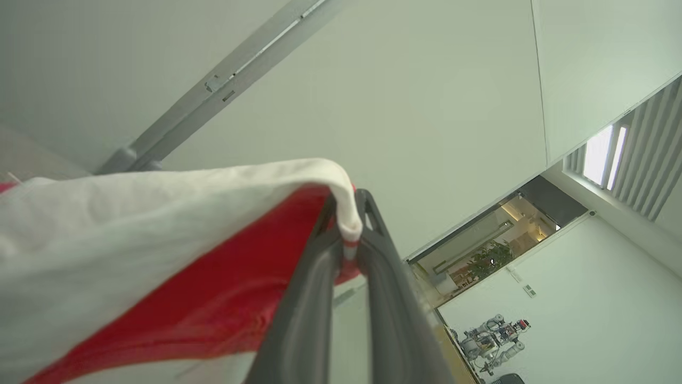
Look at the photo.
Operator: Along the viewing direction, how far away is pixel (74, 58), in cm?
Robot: About 46.4cm.
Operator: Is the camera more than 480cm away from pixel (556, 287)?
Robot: No.
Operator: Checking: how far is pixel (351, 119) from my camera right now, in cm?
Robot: About 70.7cm.
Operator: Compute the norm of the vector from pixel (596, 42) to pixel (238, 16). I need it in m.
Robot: About 1.047m.
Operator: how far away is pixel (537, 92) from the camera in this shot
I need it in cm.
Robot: About 82.0cm.
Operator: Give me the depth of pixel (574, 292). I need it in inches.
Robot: About 105.1in.
